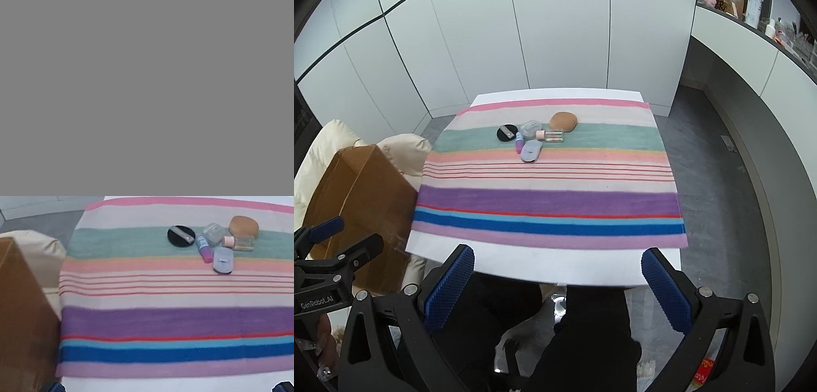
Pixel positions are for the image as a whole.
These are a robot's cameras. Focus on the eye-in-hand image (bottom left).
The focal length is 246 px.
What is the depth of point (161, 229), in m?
0.473
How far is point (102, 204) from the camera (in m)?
0.519
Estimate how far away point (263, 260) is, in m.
0.438
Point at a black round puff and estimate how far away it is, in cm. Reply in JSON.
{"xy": [181, 236], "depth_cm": 44.3}
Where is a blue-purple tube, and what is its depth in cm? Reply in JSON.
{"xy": [203, 248], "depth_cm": 43.0}
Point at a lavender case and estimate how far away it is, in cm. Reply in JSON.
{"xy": [223, 260], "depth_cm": 41.8}
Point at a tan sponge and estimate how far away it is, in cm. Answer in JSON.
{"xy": [243, 226], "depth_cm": 46.2}
